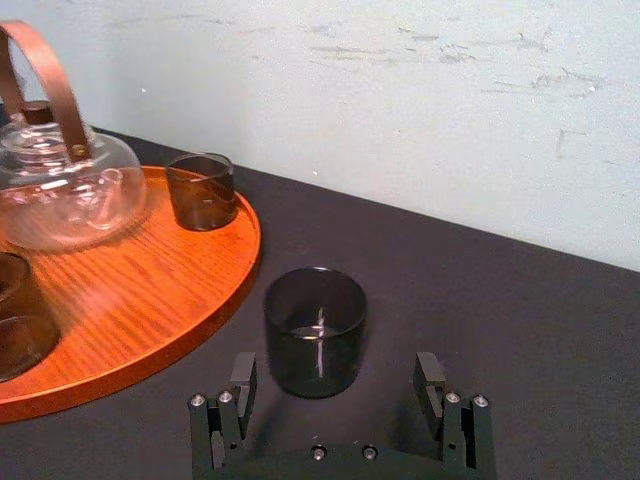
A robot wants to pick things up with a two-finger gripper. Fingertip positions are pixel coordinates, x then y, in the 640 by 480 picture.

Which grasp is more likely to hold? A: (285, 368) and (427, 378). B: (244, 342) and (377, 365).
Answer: B

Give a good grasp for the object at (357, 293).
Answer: [[249, 329], [379, 333]]

